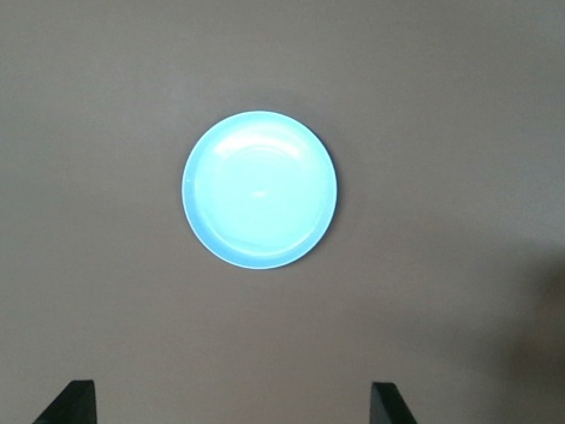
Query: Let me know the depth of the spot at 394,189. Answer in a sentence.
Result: Looking through the camera, the spot at 394,189 is about 54.4 centimeters away.
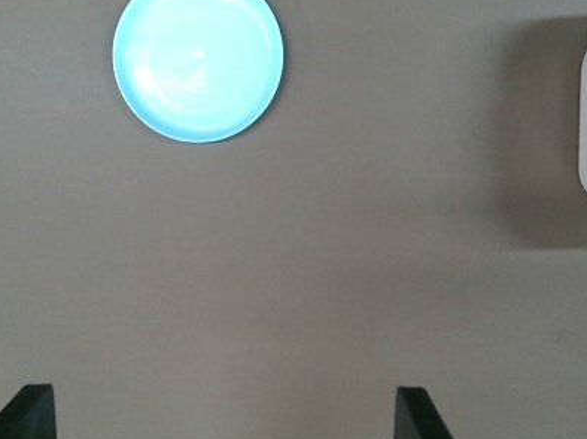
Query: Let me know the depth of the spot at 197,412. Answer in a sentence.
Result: Looking through the camera, the spot at 197,412 is about 69.9 centimeters away.
